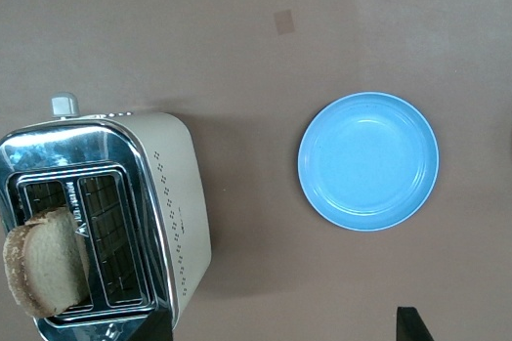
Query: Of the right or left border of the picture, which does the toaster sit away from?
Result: Right
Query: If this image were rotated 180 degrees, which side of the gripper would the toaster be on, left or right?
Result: Right
